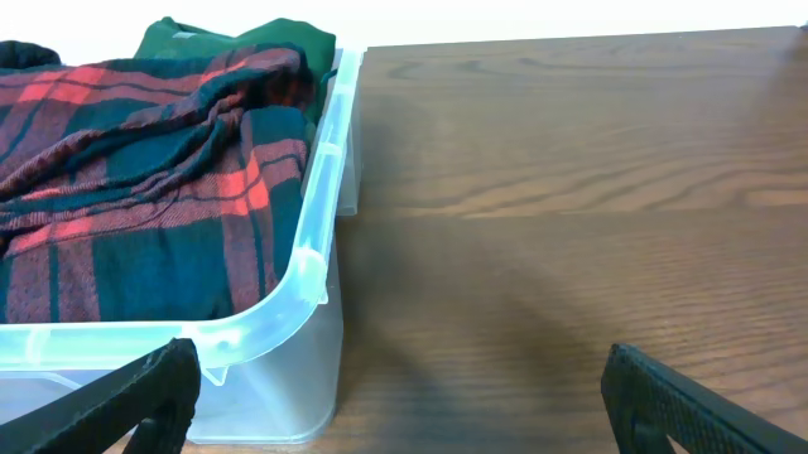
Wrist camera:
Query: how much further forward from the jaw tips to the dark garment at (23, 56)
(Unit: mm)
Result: 229 mm.
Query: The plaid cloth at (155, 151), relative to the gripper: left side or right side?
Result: Confirmed: left.
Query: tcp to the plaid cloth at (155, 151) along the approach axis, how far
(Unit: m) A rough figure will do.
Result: Close to 0.11 m.
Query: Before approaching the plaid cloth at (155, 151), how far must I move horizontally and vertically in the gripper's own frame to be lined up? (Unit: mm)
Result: Go 113 mm left and 24 mm up.
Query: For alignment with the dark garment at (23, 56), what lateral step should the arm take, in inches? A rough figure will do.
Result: It comes to 10 in left.
